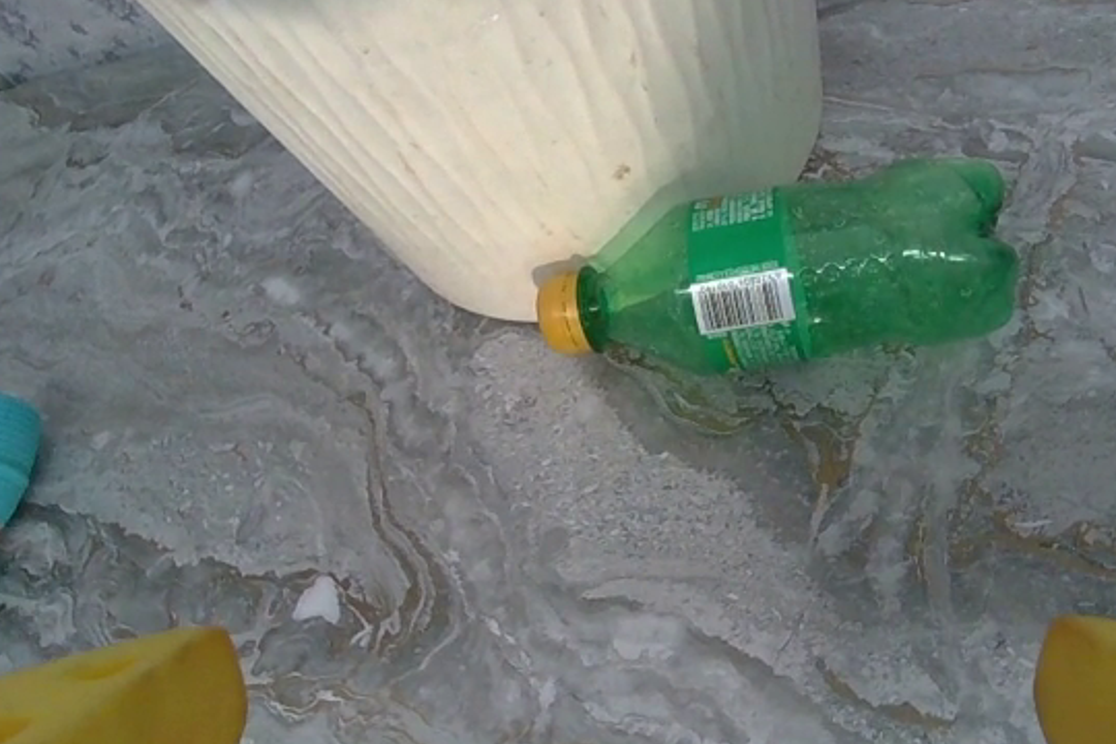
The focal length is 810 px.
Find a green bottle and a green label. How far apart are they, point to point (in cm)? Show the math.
Green bottle: pixel (792, 273), depth ≈ 25.0 cm
Green label: pixel (747, 300), depth ≈ 25.5 cm
Gap in the image plane ≈ 1.6 cm
Depth gap = 25.5 - 25.0 = 0.5 cm
Straight-line distance = √(gap in the image plane² + depth gap²) = √(1.6² + 0.5²) = 1.7 cm
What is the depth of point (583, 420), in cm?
31.4
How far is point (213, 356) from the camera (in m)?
0.41
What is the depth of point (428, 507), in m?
0.31
